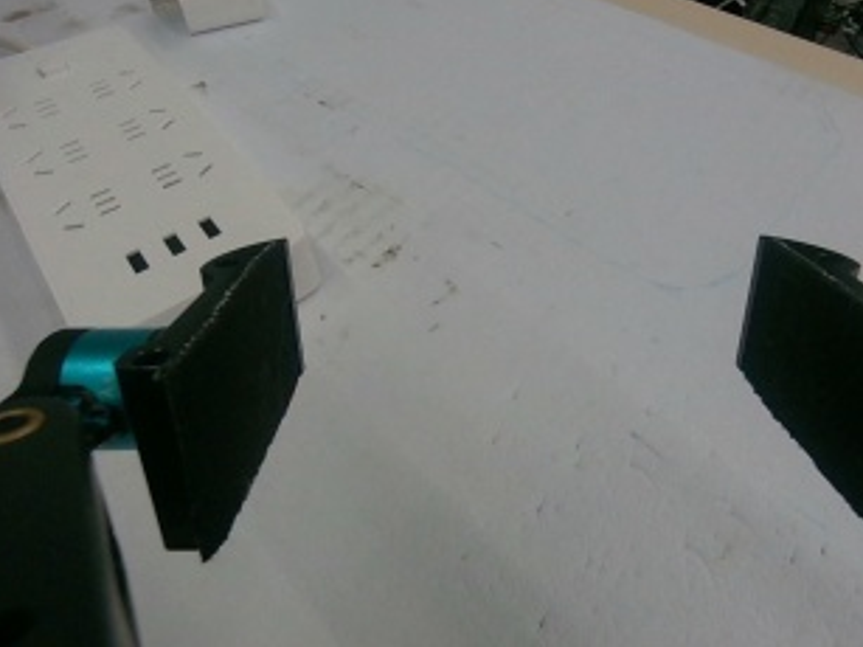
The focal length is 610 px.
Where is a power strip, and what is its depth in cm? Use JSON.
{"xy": [139, 195], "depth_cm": 24.3}
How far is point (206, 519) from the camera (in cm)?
7.8
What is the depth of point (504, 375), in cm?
22.3
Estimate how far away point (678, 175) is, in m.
0.294
